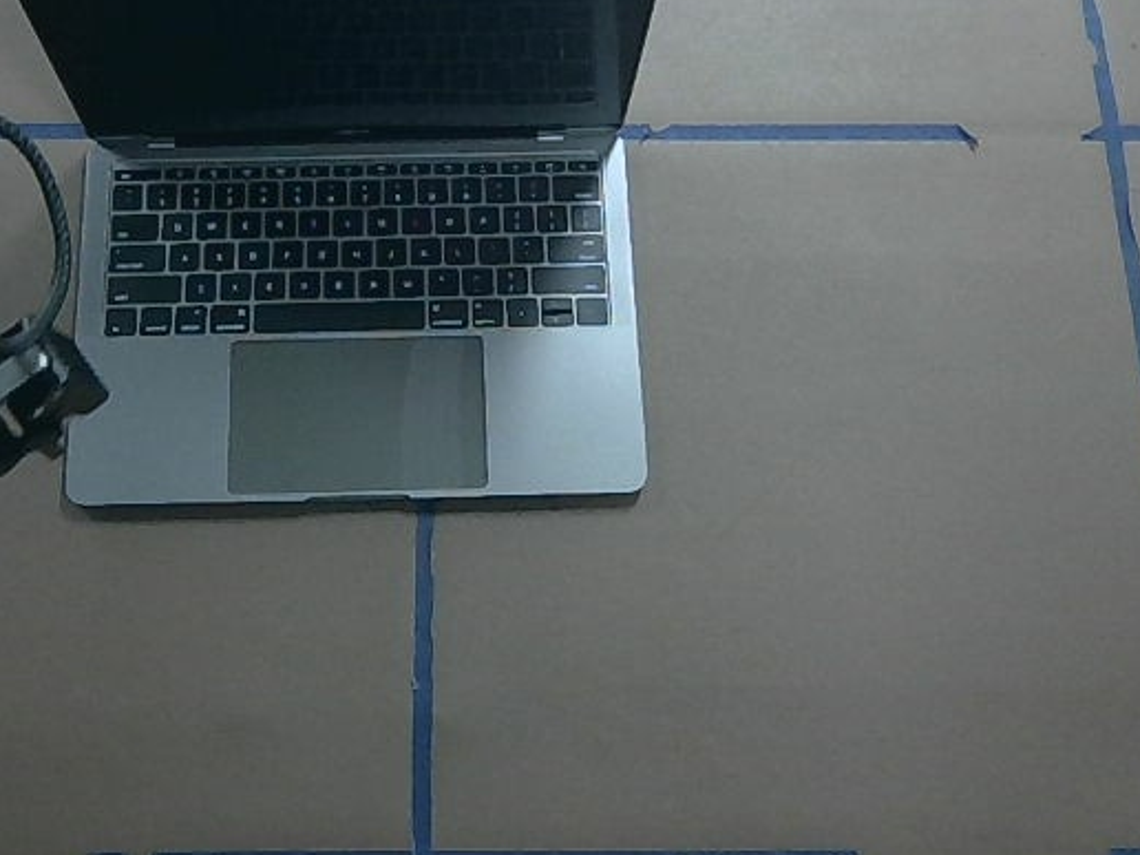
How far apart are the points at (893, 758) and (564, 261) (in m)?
0.310
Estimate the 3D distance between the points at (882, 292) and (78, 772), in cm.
49.8
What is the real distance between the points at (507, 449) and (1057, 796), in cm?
32.4
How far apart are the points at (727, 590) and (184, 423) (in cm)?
30.0
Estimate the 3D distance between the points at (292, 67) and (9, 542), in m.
0.310
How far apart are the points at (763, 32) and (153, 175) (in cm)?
37.1
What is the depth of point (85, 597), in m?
0.801
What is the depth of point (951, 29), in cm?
92.7
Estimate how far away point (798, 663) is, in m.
0.790
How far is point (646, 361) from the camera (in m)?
0.850
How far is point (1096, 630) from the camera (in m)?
0.797
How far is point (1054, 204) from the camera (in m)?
0.888
